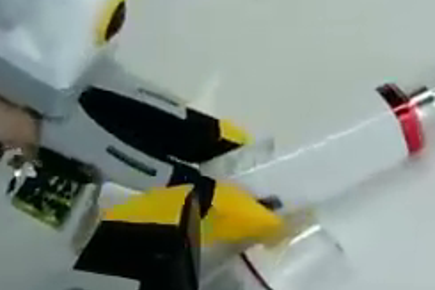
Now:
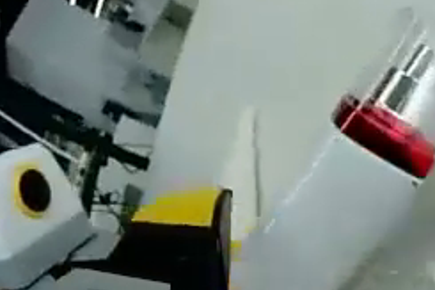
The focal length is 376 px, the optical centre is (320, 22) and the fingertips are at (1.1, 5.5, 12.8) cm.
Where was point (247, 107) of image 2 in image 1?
[210, 74]
